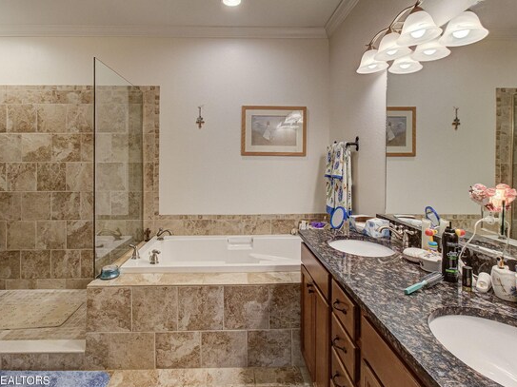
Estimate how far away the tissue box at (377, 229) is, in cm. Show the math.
Edges: (364, 230), (389, 230)
Physical span ≈ 15.7 cm
Span in the image = 389 - 364 = 25 px
Focal length ≈ 300 px
Distance = focal length × physical span / span in the image = 300 × 15.7 / 25 = 188.4 cm
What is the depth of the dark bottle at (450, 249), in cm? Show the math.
Edges: (450, 223), (450, 282)
Physical span ≈ 21.6 cm
Span in the image = 282 - 223 = 59 px
Distance = focal length × physical span / span in the image = 300 × 21.6 / 59 = 109.8 cm
